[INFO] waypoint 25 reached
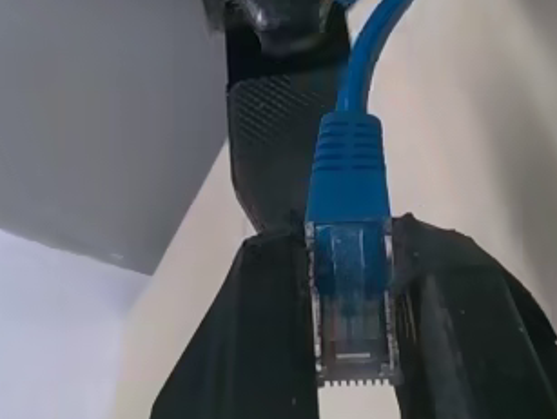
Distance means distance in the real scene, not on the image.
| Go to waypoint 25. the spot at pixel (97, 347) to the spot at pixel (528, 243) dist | 0.707 m |
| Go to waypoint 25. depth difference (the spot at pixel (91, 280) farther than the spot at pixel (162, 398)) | 0.825 m |
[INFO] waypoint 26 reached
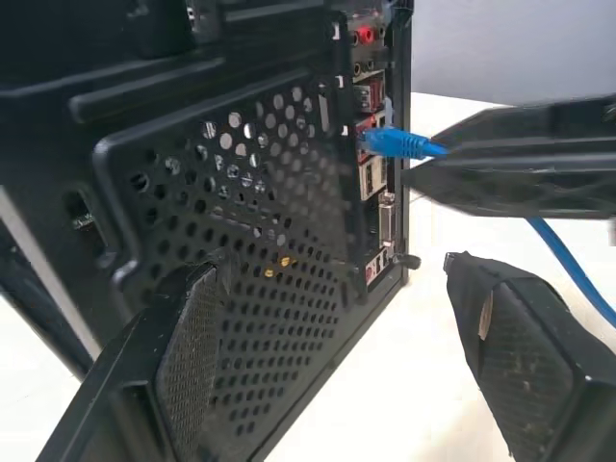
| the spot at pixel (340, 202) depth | 0.182 m |
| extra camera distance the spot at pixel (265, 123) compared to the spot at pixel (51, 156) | 0.046 m |
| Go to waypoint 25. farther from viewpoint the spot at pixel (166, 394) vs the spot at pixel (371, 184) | The spot at pixel (371, 184) |
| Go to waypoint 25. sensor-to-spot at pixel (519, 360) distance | 0.067 m |
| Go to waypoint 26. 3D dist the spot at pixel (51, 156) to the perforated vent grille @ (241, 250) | 0.067 m |
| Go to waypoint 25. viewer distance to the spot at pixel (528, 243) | 0.202 m |
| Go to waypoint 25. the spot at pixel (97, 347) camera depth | 0.834 m |
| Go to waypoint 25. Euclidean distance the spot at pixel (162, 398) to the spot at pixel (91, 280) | 0.857 m |
